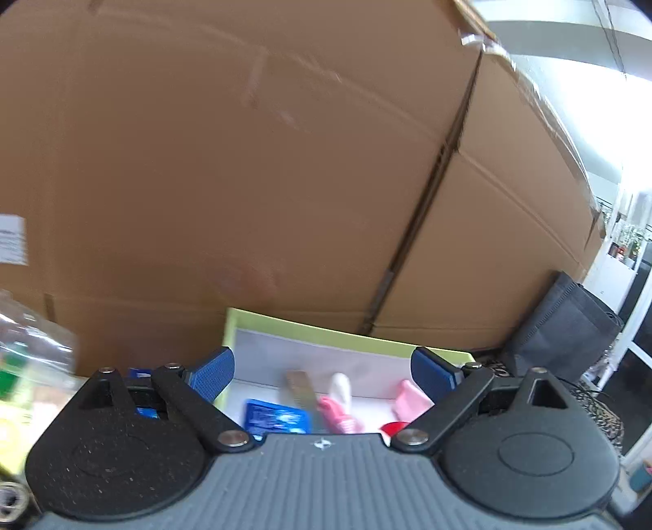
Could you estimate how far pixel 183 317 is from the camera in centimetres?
21.7

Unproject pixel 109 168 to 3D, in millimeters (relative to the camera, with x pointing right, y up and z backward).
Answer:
(-136, 66, -140)

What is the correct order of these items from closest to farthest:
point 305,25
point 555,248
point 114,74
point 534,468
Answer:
1. point 534,468
2. point 114,74
3. point 305,25
4. point 555,248

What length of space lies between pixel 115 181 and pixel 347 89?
0.17 metres

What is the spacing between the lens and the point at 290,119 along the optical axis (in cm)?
18.6

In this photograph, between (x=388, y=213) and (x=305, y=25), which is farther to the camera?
(x=388, y=213)

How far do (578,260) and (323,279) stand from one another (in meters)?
0.79

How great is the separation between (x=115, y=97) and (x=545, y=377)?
0.807ft

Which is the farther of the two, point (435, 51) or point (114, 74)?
point (435, 51)

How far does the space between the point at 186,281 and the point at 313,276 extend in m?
0.11

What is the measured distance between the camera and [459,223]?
0.32 m

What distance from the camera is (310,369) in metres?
0.29

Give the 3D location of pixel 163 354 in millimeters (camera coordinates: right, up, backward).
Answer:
(-141, -67, -222)

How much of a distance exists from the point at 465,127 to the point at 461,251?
0.502 ft

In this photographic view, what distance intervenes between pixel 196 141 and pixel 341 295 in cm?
18.9

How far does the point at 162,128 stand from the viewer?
0.15 meters

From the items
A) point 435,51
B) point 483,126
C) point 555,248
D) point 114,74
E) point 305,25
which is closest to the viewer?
point 114,74

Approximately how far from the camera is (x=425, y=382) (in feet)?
0.37

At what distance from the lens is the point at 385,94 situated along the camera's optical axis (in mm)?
207

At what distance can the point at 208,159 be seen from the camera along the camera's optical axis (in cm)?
17.3

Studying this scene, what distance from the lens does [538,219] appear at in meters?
0.41

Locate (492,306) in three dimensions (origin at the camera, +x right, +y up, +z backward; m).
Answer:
(0.284, -0.055, -0.472)

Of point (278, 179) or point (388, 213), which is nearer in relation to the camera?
point (278, 179)
